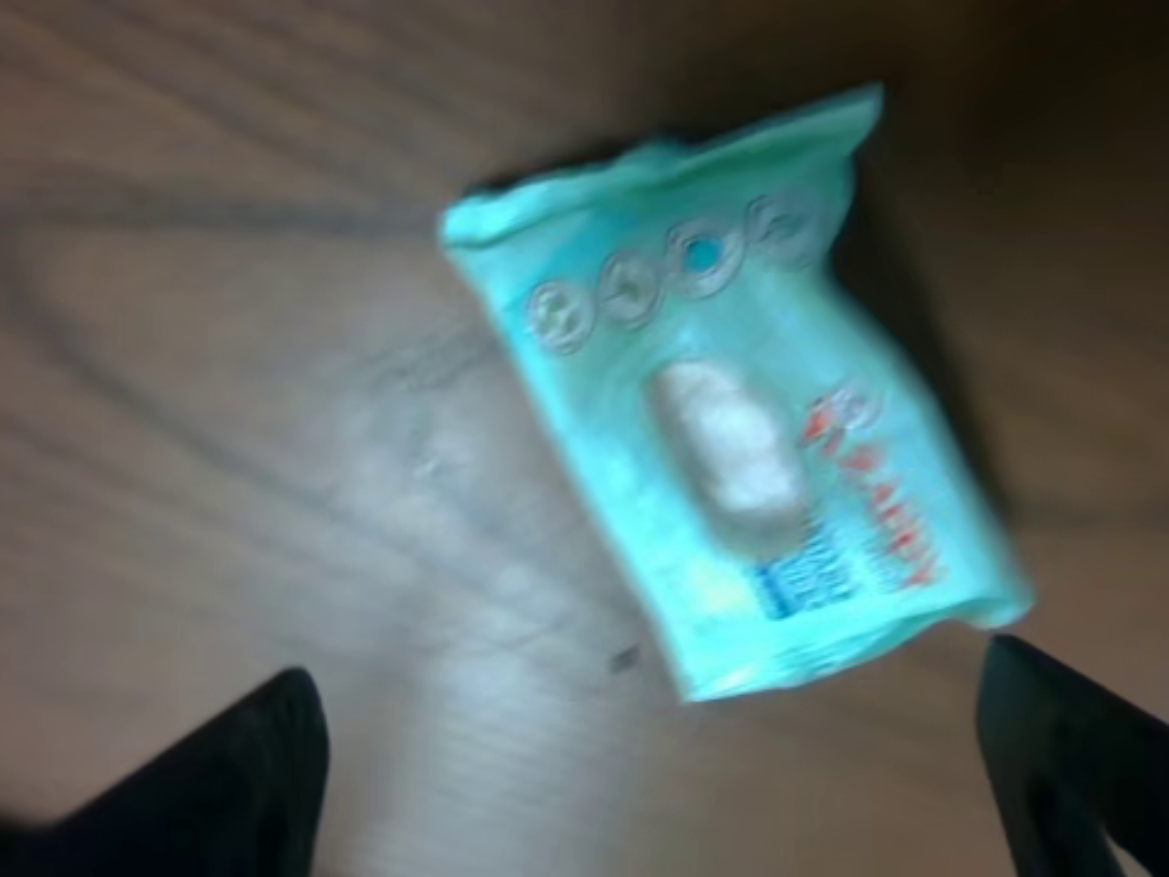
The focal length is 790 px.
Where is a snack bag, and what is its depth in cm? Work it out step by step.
Pixel: (744, 422)
Edge pixels: (653, 145), (814, 679)
Span in the image = sqrt((814 - 653)**2 + (679 - 145)**2) = 558 px
Actual span ~ 11.3 cm
Distance from the camera = focal length * actual span / span in the image = 790 * 11.3 / 558 = 16.0 cm
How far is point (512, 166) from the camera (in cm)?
16.6
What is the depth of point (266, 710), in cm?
8.6
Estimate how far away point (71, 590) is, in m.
0.204
